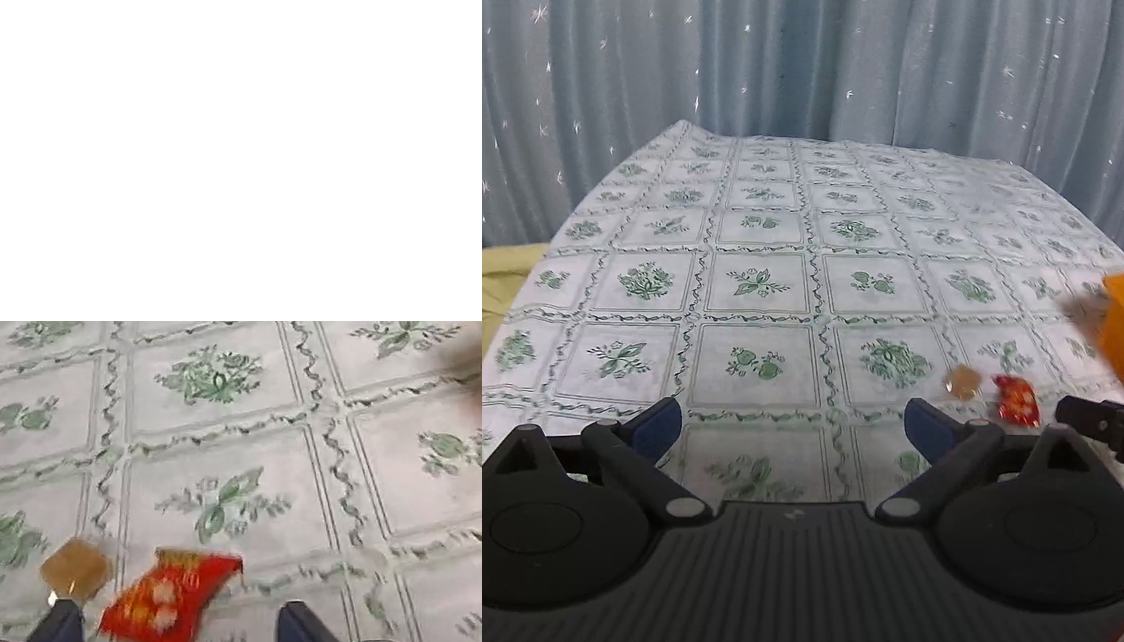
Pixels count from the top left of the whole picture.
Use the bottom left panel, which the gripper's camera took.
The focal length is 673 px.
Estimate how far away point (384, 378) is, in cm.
29.9
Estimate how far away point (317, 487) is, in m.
0.261
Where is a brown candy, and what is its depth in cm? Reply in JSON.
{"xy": [74, 567], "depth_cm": 25.3}
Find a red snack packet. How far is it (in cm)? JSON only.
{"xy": [169, 604], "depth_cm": 22.5}
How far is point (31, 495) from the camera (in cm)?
30.6
